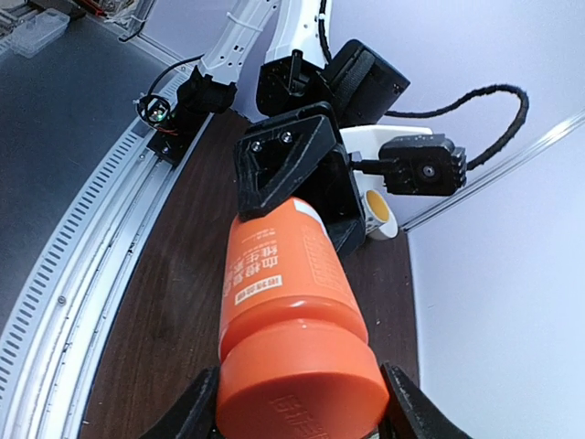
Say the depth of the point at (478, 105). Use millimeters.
665 millimeters
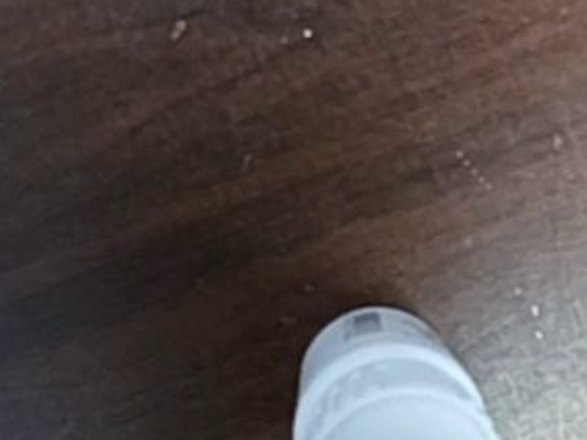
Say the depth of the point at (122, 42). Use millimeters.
150 millimeters
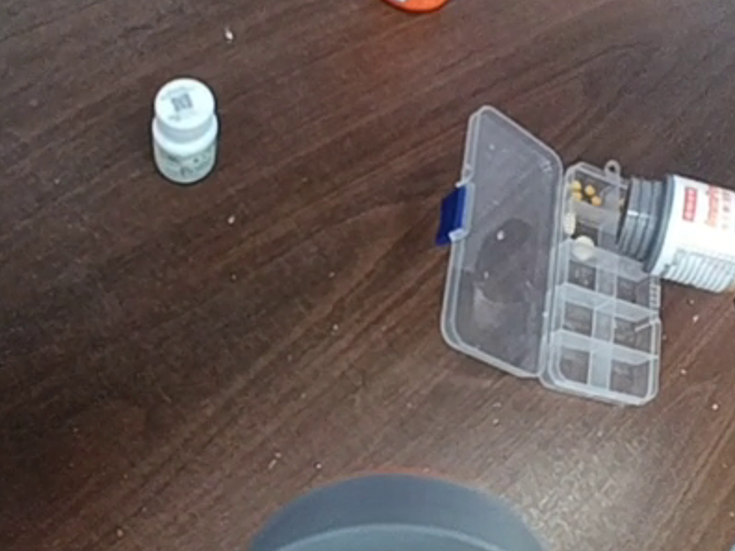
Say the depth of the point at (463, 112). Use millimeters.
347 millimeters
